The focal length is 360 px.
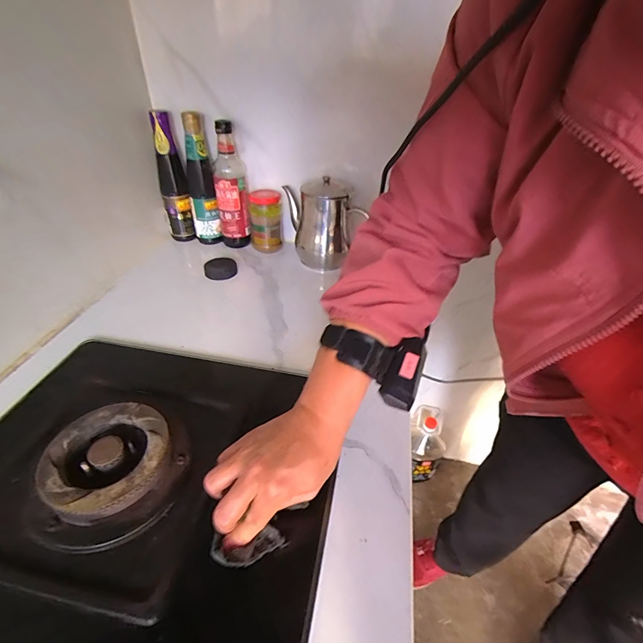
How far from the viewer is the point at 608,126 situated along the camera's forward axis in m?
0.14

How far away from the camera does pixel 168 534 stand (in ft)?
1.12

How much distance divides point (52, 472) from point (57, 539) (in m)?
0.06

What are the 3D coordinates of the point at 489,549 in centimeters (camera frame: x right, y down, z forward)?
(38.4, 52.0, 81.1)

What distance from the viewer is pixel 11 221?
0.54m

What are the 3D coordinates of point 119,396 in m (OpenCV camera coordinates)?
(-0.265, 0.098, 0.466)

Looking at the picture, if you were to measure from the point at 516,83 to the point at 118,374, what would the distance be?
53.7cm

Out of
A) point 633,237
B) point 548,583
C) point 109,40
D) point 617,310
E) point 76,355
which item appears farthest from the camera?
point 548,583

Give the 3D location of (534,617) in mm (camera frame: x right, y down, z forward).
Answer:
(558, 774, 931)

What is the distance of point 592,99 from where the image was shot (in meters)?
0.15

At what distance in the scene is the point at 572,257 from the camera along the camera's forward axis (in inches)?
7.60

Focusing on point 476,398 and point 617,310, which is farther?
point 476,398

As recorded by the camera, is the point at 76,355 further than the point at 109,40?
No

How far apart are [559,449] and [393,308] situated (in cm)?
37.0

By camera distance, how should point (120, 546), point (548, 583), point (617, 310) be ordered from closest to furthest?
point (617, 310) → point (120, 546) → point (548, 583)

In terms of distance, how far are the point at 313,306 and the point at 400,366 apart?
0.47 metres

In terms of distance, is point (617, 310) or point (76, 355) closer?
point (617, 310)

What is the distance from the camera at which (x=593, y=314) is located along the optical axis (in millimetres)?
199

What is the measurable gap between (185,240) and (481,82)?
732 millimetres

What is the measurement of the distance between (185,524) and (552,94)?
437 millimetres

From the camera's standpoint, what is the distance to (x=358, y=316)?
35.0 centimetres

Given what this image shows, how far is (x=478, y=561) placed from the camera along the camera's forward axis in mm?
821

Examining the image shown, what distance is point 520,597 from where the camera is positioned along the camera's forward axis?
3.142 feet
